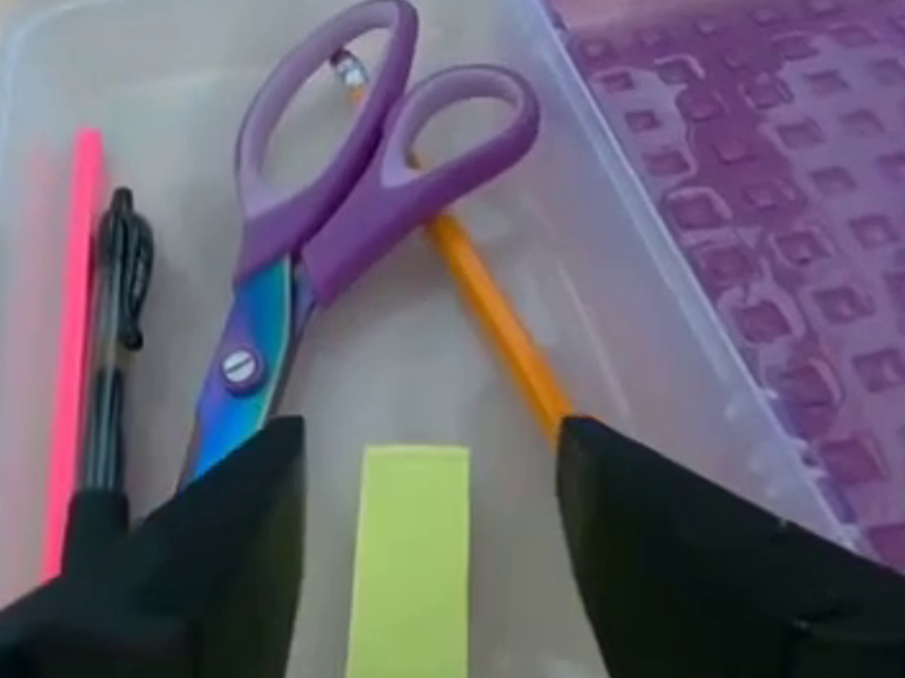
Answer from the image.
If your eyes travel up the frame, which of the orange pencil at <512, 351> or the open purple lid at <834, 175> is the final one they meet?

the open purple lid

If a tool sweeps the open purple lid at <834, 175> rightward in the camera image, does the open purple lid at <834, 175> get closer to the purple-handled scissors at <308, 200>?

no

Mirror this picture across its horizontal midline: is the pink pencil at <75, 341> now right or left of centre?

left

Supposing the image were spun a quarter turn four times, would the orange pencil at <512, 351> lie to the right or left of the purple-handled scissors at <308, 200>?

right

Cutting the print down the middle and keeping only the right piece, would you still have most of the pink pencil at <75, 341>?

no

If a person looks straight into the lens, is the orange pencil at <512, 351> on their right side relative to the open purple lid at <834, 175>?

yes

